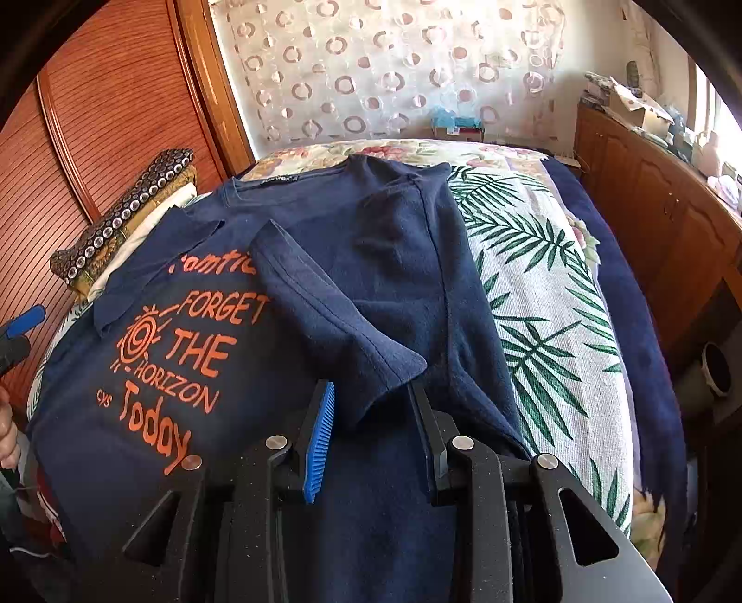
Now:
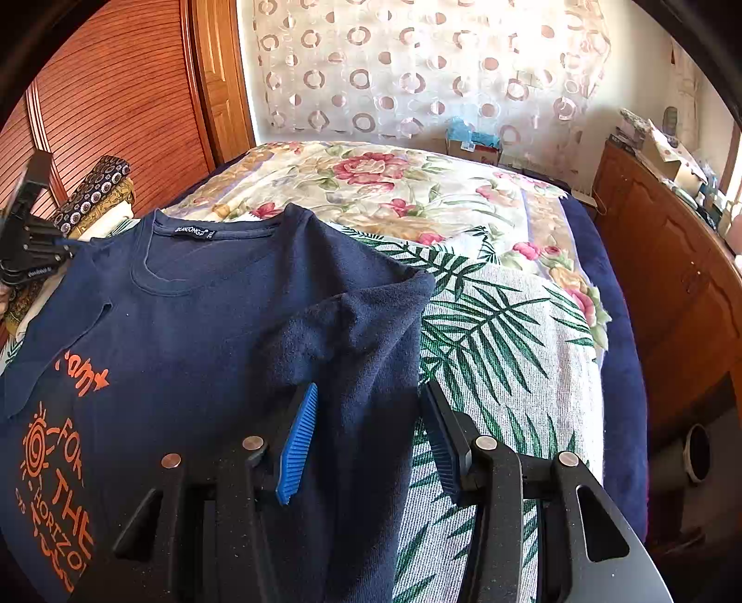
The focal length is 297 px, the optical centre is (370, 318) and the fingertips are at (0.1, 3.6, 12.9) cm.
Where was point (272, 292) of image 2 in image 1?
[359, 189]
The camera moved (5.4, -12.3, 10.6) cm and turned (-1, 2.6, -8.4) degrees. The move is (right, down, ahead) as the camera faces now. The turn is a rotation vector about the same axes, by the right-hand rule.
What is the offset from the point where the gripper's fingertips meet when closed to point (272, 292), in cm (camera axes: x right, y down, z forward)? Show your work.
In image 1: (359, 189)
Lens distortion: too large to triangulate
Estimated depth: about 17.0 cm
Right of the camera: about -5.8 cm
Down from the camera: about -1.6 cm
Offset = (right, down, depth) - fingertips = (-5.8, -1.6, 17.0) - (0.1, 3.6, 12.9) = (-5.9, -5.2, 4.1) cm
Between the fingers? no
